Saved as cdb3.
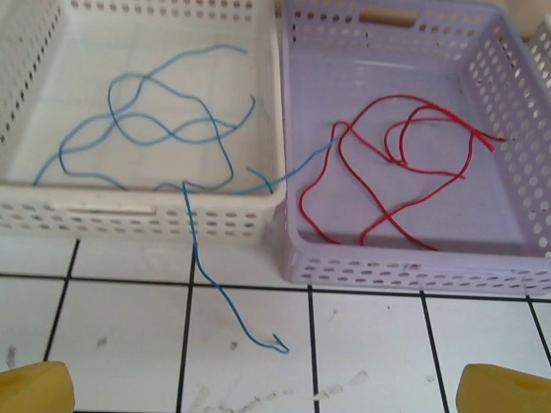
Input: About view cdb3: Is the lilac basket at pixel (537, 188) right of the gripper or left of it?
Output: right
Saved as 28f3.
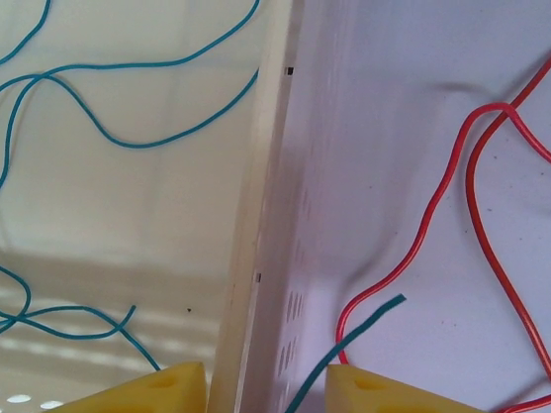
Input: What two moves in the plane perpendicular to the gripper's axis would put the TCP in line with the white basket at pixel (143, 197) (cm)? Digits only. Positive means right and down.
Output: (-6, -1)
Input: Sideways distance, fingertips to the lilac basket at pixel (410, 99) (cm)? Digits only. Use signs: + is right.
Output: 6
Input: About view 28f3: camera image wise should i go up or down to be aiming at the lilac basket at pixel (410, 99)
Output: up
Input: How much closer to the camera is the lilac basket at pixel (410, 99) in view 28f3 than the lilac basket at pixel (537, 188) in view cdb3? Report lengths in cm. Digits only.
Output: 19
